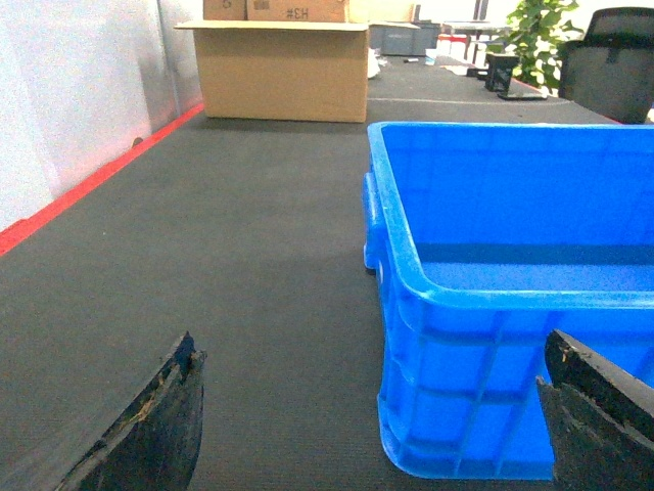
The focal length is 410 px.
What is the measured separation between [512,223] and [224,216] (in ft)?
1.384

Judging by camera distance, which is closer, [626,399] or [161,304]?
[626,399]

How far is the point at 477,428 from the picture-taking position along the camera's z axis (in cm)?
26.5

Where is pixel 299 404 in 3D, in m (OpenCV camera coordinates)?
(-0.031, 0.126, 0.346)

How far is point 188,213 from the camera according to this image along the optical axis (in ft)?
2.161

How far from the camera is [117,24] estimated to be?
87.8 centimetres

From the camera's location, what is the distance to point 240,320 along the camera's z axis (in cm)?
43.5

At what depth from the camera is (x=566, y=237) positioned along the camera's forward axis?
1.778 ft

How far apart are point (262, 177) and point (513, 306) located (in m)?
0.655

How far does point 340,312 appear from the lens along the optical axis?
44.7 centimetres

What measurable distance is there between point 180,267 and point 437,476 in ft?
1.253

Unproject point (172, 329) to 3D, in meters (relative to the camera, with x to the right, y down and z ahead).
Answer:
(-0.168, 0.077, 0.422)

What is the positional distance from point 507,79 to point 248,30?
98.2 cm

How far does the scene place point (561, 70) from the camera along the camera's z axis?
2.050 m

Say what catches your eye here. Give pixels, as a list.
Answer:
- cardboard carton (281, 67)

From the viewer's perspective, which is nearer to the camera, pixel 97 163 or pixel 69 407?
pixel 69 407

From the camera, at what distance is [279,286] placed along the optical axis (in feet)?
1.596

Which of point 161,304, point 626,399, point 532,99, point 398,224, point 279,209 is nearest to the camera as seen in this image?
point 626,399
